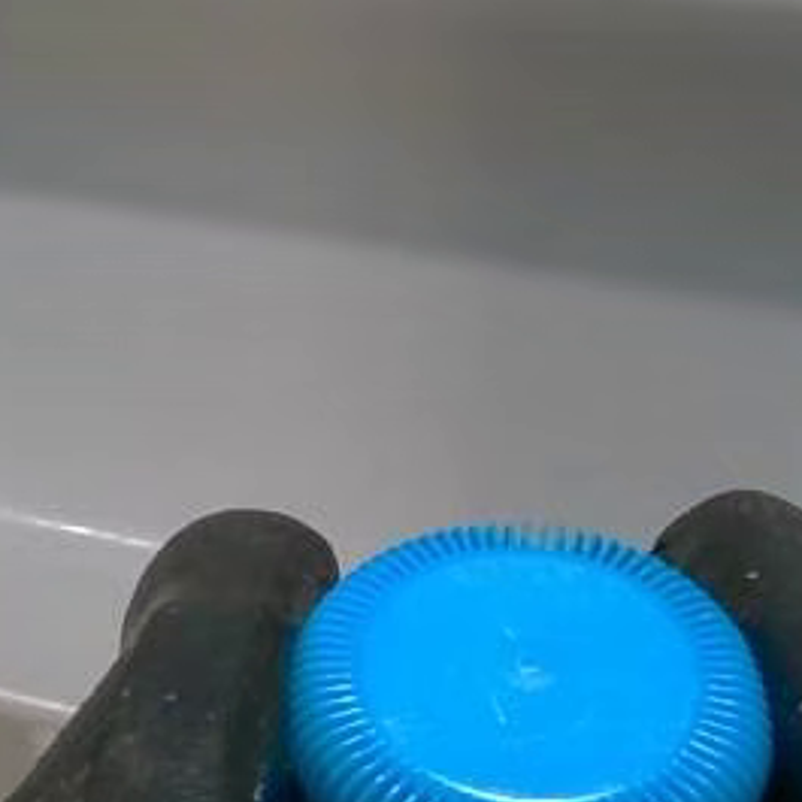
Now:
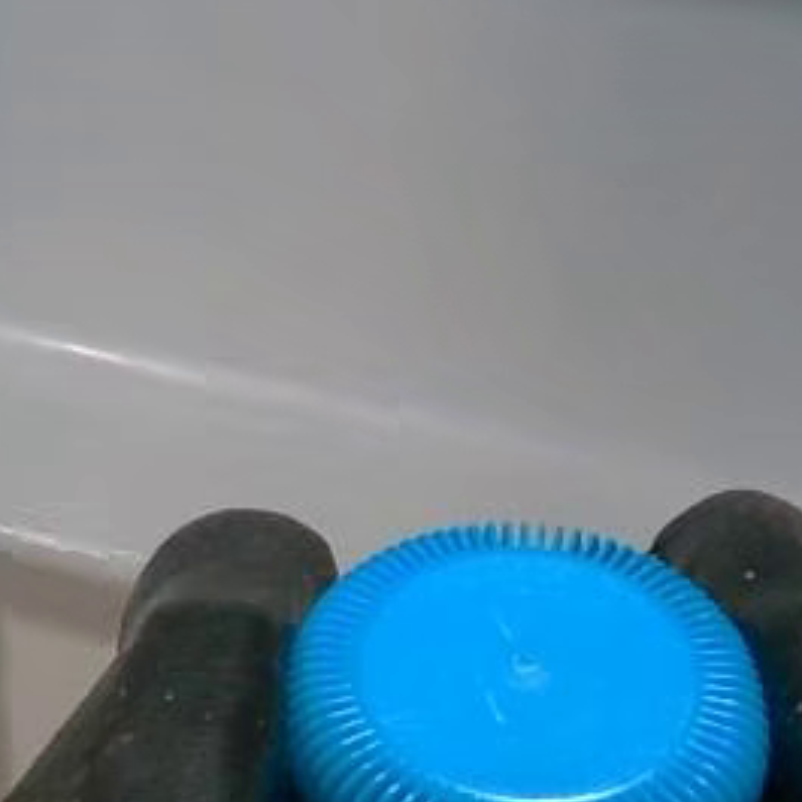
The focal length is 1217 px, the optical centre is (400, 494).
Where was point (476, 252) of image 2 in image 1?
[387, 459]
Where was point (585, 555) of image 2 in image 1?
on the gripper
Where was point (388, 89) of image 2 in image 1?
[306, 343]
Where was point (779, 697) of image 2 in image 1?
on the gripper
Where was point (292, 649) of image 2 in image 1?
on the gripper
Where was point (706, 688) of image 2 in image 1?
on the gripper
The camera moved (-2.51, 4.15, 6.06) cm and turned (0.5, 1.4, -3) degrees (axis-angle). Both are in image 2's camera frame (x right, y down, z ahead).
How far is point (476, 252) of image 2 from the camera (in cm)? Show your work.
Same point in image 1: (387, 459)
Lens distortion: small
Without the rotation = (387, 459) rotated by (-0.5, -1.4, 3) degrees = (359, 468)
Disparity in y = 468 - 252 = 216 px
Pixels from centre = 468 - 494 = -26 px
Depth = (focal length * move down - pixels from centre * move ahead) / disparity = (1217 * 4.15 - (-26) * 6.06) / 216 = (5050.55 - (-157.56)) / 216 = 5208.11 / 216 = 24.1 cm
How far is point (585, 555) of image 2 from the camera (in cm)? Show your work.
Same point in image 1: it moves with the camera, so can't triangulate
Estimated depth: about 8.2 cm
